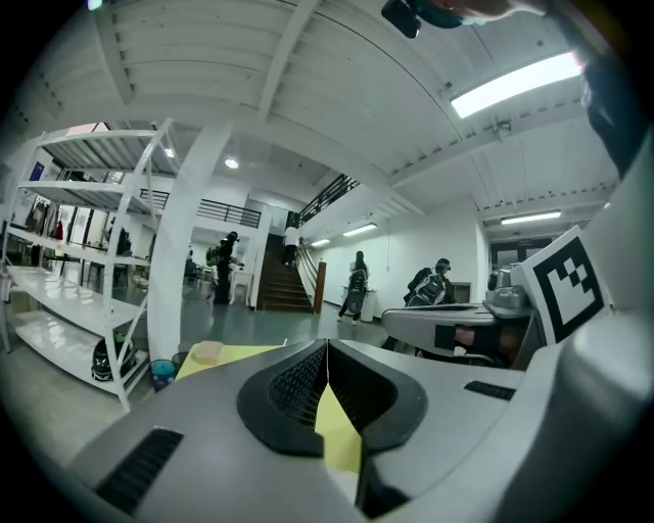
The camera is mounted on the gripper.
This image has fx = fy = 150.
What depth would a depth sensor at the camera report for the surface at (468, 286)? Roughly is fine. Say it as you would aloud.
One hundred ninety-four centimetres
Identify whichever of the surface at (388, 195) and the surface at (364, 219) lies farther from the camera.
The surface at (364, 219)
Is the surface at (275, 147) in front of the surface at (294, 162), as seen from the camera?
Yes
